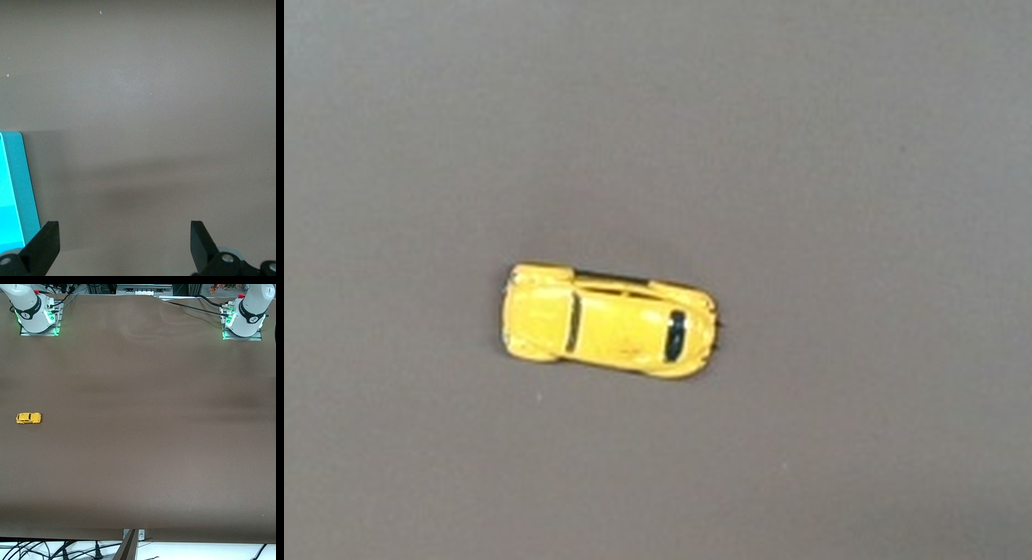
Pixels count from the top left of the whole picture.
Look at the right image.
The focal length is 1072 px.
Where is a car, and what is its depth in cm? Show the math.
Pixel: (611, 318)
Edge pixels: (500, 307), (715, 339)
Size in the image = sqrt((715 - 500)^2 + (339 - 307)^2) = 217 px
Actual size: about 10.7 cm
Distance = focal length * actual size / size in the image = 1072 * 10.7 / 217 = 52.9 cm
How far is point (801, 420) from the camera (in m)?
0.55
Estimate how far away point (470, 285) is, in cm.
54.9
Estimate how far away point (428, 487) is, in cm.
57.2
